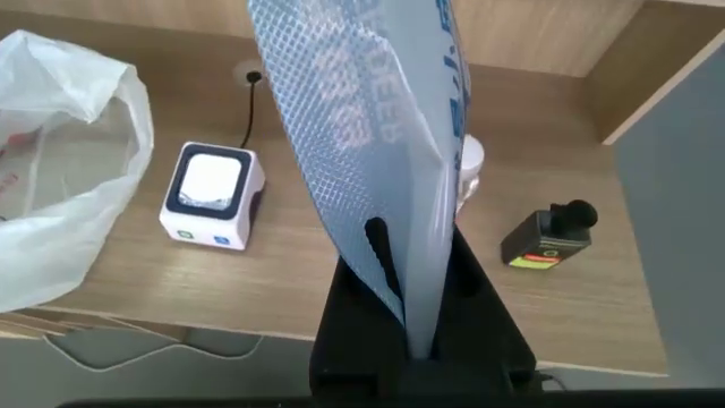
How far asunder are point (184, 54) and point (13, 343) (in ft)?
3.22

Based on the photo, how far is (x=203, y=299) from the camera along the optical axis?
44.1cm

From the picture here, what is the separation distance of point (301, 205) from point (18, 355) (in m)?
1.04

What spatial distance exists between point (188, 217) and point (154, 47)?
1.191 ft

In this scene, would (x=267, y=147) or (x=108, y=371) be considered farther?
(x=108, y=371)

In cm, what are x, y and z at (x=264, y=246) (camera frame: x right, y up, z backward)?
(-12.8, -5.9, -47.9)

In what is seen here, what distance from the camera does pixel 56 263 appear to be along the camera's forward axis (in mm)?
408

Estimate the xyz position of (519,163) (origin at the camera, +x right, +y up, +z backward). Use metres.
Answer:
(0.245, 0.058, -0.580)

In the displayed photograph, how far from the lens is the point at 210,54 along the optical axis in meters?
0.62

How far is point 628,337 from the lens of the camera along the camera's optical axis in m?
0.47

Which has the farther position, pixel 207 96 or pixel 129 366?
pixel 129 366

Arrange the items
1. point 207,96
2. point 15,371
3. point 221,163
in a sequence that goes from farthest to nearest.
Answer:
point 15,371 > point 207,96 > point 221,163

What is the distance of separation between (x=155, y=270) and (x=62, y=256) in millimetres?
96

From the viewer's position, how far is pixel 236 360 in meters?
1.01

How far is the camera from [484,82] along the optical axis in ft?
2.13

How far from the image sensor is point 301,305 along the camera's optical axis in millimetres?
450

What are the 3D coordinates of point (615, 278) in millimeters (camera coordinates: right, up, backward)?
(347, -107, -505)

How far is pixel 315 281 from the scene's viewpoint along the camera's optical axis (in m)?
0.47

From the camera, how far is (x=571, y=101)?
64.7 cm

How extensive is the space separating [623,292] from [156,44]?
2.635ft

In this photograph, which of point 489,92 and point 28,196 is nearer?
point 28,196

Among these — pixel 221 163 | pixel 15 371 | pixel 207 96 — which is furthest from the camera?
pixel 15 371

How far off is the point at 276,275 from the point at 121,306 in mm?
180
